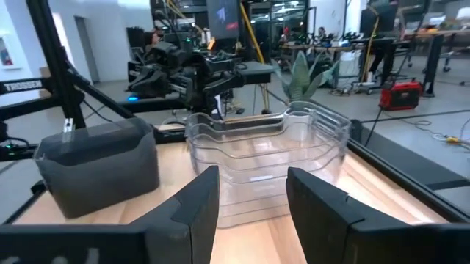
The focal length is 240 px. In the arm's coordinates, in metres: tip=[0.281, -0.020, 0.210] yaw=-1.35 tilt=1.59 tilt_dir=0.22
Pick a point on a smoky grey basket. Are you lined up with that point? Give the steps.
Smoky grey basket: pixel (99, 165)
Going straight down, the gripper lands: below the picture
Error right in the picture ≈ -0.253 m
Error up in the picture ≈ 0.276 m
Picture right, in the arm's axes = (cos(yaw), sin(yaw)) = (cos(-1.35), sin(-1.35)) = (0.219, -0.976)
Picture up, in the arm's axes = (-sin(yaw), cos(yaw)) = (0.976, 0.219)
Move = error right · picture right + error up · picture up = -0.253 · (0.219, -0.976) + 0.276 · (0.976, 0.219) = (0.214, 0.307) m
Target = tip + move = (0.281, -0.020) + (0.214, 0.307) = (0.495, 0.287) m
Length of the move = √(0.214² + 0.307²) = 0.374 m
Lined up (within 0.02 m)? 0.374 ≥ 0.02, so no
